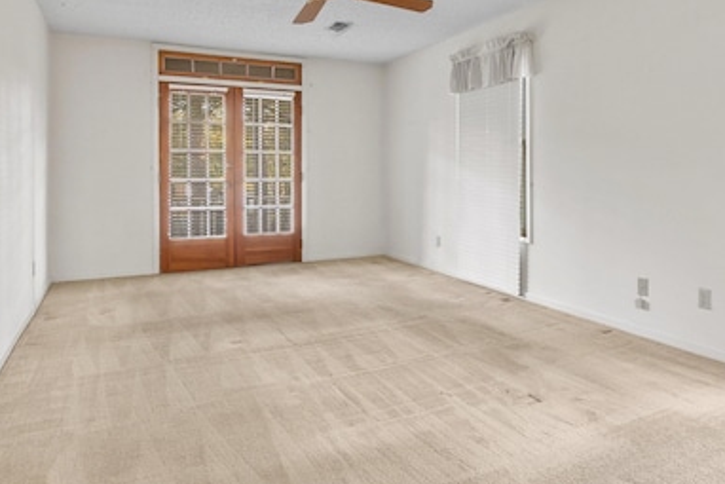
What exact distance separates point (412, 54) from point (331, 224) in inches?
95.5

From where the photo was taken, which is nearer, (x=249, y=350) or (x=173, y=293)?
(x=249, y=350)

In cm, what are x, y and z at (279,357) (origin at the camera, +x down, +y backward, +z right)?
(71, -351, -51)

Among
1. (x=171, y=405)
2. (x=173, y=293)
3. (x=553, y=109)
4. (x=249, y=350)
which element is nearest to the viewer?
(x=171, y=405)

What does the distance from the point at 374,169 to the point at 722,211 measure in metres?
4.66

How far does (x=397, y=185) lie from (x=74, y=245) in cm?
375

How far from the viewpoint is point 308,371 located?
3.28 metres

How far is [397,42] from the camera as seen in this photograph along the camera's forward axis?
5.85m

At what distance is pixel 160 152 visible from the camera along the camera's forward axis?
623 cm

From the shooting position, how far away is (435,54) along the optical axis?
19.5ft

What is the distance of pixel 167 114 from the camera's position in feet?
20.3

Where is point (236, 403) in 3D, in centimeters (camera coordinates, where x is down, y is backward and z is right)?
(80, -285, -63)

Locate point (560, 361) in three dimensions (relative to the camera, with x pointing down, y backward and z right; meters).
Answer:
(0.72, -3.32, 1.22)

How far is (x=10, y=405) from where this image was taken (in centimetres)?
288

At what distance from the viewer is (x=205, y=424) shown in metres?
2.64

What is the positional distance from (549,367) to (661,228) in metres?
1.26

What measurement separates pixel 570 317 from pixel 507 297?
2.52 feet

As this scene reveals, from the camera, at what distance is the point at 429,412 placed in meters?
2.70

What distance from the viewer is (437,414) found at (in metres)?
2.67

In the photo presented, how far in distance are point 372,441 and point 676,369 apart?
6.34 feet

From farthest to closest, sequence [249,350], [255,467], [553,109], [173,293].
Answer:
[173,293]
[553,109]
[249,350]
[255,467]

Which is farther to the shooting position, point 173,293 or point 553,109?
point 173,293

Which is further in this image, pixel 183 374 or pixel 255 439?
pixel 183 374
